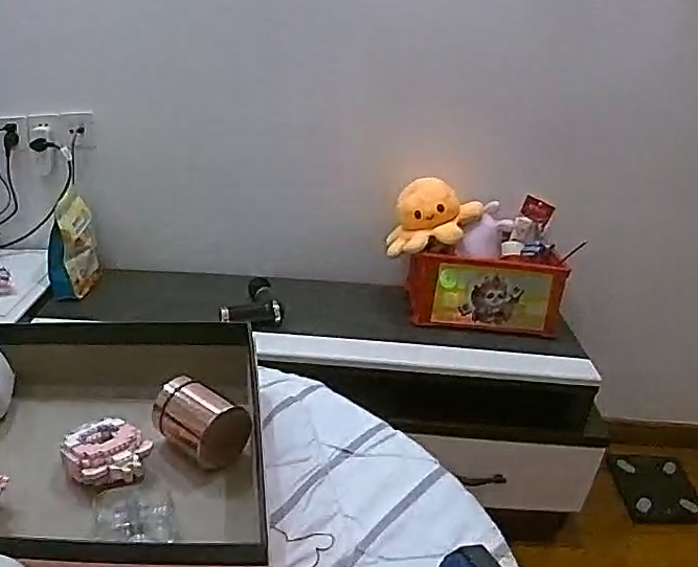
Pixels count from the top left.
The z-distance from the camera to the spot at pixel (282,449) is 42.8 cm.
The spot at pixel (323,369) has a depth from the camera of 118.9 cm.
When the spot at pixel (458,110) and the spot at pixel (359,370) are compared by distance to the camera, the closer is the spot at pixel (359,370).
